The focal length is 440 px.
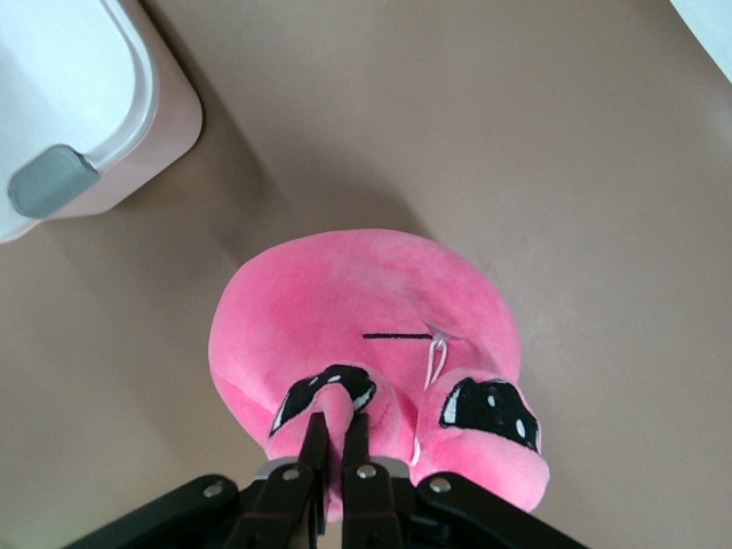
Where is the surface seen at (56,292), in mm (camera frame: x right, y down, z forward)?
(-372, 19, 522)

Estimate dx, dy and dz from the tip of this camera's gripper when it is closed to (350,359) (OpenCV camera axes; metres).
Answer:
(0.002, -0.021, 0.039)

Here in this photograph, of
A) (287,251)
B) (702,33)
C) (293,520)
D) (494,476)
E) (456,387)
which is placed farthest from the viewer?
(702,33)

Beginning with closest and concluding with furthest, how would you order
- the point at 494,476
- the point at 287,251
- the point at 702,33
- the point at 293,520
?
the point at 293,520 → the point at 494,476 → the point at 287,251 → the point at 702,33

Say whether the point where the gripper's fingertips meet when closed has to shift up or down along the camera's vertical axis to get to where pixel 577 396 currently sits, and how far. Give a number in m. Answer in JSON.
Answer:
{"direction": "down", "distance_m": 0.068}

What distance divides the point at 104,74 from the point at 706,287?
573 mm

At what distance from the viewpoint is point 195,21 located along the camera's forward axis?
46.0 centimetres

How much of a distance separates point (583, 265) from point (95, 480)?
0.633 meters

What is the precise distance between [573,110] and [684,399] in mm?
320

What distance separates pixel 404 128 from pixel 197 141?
0.734ft

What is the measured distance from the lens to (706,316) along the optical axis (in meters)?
0.444

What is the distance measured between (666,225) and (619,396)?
0.597 ft

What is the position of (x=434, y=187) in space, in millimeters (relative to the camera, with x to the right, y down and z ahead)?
(67, -92, 457)

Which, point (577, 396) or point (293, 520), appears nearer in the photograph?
point (293, 520)

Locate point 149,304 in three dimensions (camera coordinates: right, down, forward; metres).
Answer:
(-0.254, 0.033, 0.511)

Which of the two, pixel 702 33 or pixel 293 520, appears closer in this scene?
pixel 293 520

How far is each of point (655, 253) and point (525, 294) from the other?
13.3cm

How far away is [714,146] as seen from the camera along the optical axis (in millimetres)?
421

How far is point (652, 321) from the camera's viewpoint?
17.73 inches

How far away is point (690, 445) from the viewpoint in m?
0.463

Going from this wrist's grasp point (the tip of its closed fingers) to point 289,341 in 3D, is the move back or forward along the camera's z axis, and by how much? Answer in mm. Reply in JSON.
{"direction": "forward", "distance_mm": 46}

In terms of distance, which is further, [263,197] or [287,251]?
[263,197]

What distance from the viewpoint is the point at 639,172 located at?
0.432 meters

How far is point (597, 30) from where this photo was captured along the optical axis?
419 mm

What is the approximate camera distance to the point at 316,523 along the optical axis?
12.6 cm

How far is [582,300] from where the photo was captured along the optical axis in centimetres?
45.6

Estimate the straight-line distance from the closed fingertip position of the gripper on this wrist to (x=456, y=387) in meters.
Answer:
0.051
